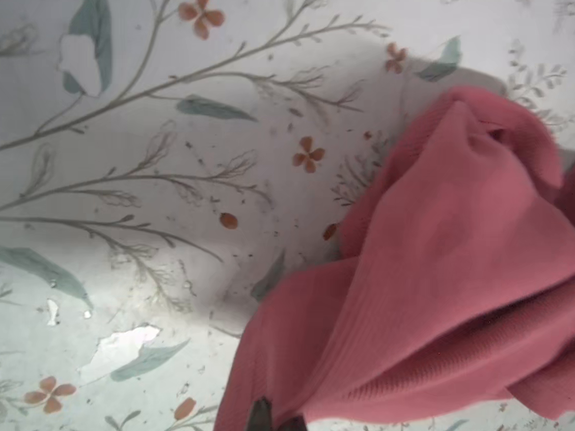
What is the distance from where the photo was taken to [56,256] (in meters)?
0.113

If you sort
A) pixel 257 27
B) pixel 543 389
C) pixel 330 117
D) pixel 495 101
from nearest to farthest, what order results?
pixel 257 27, pixel 330 117, pixel 495 101, pixel 543 389

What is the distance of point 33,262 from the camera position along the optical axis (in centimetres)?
11.1

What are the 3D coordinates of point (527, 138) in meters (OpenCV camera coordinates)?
(0.119, -0.036, 0.173)

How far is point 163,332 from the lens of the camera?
136mm

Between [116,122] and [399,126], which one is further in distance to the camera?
[399,126]

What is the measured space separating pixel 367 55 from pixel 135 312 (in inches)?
5.16

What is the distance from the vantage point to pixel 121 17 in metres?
0.103

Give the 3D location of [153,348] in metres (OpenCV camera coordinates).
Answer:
(-0.054, 0.050, 0.136)

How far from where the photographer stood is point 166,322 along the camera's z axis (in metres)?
0.135

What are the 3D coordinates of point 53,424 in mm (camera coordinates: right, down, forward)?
(-90, 75, 128)

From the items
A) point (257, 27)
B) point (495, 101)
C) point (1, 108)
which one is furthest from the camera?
point (495, 101)

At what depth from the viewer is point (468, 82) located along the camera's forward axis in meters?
0.166

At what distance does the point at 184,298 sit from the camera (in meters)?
0.135

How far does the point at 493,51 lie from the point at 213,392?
0.198m

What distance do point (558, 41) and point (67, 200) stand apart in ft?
0.784

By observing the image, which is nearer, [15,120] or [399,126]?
[15,120]

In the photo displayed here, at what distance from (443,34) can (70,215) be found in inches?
6.41

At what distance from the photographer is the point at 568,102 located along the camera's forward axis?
0.658 ft

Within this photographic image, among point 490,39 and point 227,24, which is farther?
point 490,39

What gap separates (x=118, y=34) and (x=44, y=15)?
0.061 feet

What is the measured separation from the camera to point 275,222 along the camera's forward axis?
0.143 meters

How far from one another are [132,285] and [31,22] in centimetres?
8.2
